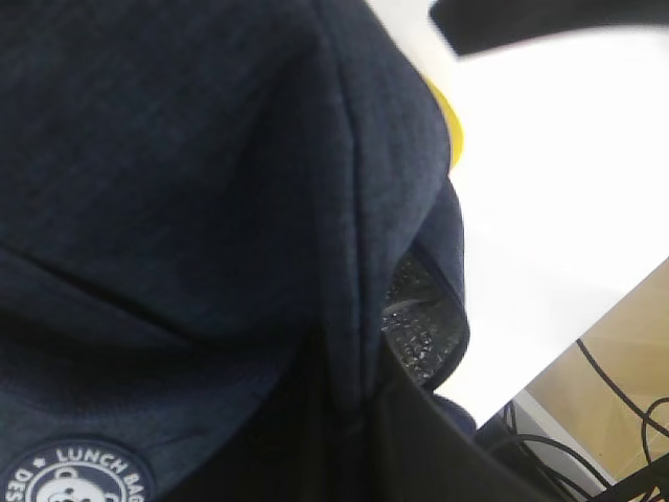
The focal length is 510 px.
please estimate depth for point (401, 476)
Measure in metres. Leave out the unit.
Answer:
0.066
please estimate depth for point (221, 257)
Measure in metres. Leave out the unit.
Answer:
0.133
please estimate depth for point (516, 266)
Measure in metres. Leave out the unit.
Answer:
0.357
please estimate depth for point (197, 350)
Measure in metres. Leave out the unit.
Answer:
0.140
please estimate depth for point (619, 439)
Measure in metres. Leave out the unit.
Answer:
1.449
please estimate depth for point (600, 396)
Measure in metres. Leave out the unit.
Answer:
1.413
